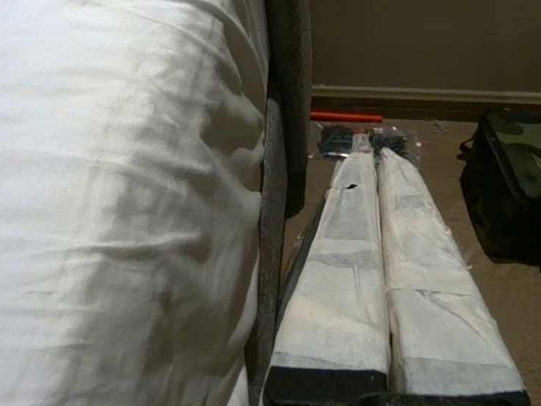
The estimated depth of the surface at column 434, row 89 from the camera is 931 millimeters.
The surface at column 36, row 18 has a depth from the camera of 290 millimeters.
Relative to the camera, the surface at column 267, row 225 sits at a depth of 564 millimeters.
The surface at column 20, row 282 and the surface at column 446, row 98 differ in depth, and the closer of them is the surface at column 20, row 282.
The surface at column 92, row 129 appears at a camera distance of 246 millimeters.
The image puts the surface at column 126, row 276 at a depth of 222 millimeters.
